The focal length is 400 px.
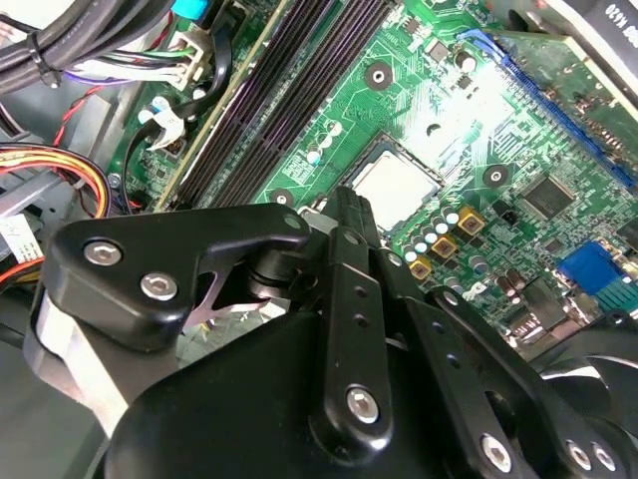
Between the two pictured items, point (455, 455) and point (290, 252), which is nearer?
point (455, 455)

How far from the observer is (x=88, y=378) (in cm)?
6.9

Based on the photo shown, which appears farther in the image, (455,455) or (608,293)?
(608,293)

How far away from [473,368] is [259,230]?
6.0 centimetres

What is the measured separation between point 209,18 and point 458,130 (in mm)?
115

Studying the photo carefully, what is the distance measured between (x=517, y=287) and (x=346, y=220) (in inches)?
5.03

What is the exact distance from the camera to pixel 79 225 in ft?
0.246

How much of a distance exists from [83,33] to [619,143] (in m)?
0.174

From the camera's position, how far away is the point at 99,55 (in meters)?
0.120

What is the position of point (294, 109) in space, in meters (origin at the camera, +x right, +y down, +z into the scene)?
(-0.011, -0.057, 0.176)

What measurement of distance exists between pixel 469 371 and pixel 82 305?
76mm

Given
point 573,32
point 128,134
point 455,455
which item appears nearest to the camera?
point 455,455

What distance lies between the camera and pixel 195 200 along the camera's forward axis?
200 mm

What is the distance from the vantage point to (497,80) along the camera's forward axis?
0.553ft

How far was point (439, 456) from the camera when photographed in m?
0.068

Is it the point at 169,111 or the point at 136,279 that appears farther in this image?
the point at 169,111

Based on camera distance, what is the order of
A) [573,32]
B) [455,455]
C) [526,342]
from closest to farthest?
[455,455] → [573,32] → [526,342]

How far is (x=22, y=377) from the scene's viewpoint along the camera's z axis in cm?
22.1

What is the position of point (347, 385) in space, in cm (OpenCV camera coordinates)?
(0.5, 2.5, 6.6)

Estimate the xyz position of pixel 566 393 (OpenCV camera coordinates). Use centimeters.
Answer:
(11.3, 7.1, 17.8)

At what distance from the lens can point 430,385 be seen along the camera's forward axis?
0.078m

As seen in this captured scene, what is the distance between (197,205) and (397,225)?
0.338 feet

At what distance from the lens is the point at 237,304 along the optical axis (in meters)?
0.107
